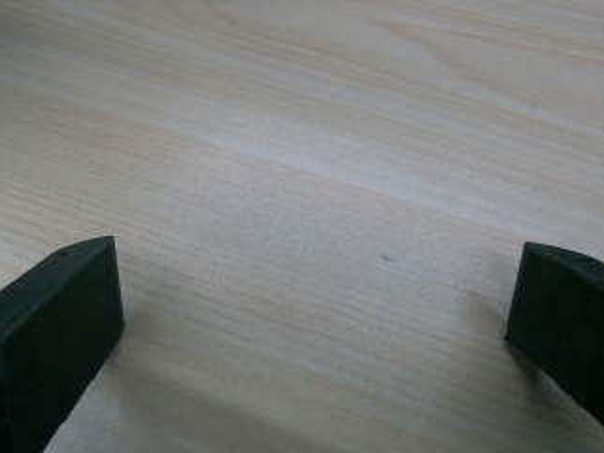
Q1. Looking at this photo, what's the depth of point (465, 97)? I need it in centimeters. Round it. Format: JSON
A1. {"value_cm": 18}

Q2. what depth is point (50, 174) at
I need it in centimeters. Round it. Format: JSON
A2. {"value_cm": 15}

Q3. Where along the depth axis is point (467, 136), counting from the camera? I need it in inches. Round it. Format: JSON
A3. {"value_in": 7}

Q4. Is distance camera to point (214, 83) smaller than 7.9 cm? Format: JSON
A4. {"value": false}

